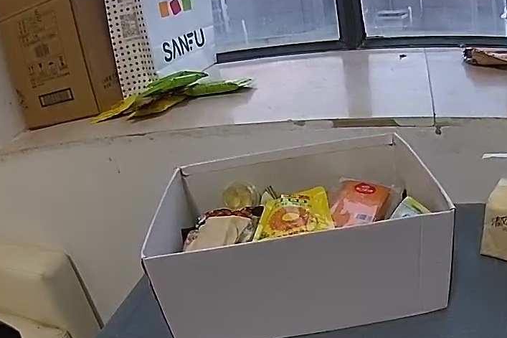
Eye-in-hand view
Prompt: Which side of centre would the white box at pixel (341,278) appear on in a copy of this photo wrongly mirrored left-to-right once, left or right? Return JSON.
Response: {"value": "left"}

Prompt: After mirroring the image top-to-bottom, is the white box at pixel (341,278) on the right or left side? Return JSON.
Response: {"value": "right"}

